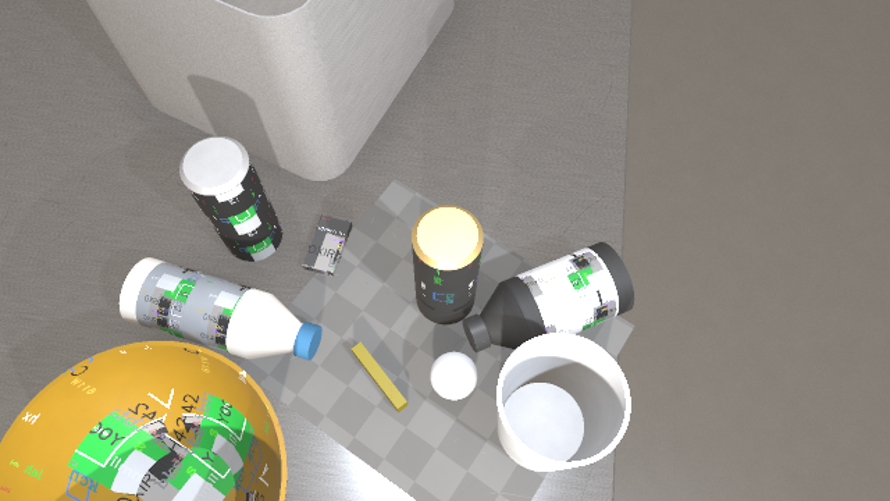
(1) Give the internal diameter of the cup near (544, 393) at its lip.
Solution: about 8.6 cm
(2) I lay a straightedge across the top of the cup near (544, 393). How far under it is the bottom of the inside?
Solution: about 10.2 cm
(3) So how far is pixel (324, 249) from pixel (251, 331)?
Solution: about 11.2 cm
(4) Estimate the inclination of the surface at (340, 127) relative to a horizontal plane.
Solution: about 90 degrees
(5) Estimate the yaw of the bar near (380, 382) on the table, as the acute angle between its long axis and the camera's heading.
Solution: about 40 degrees
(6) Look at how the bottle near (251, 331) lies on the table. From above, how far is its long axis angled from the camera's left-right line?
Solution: about 17 degrees
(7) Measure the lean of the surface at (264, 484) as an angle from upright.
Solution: about 33 degrees
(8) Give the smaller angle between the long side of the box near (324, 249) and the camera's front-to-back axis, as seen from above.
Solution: about 13 degrees
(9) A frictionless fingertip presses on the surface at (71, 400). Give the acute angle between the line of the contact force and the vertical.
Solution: about 69 degrees
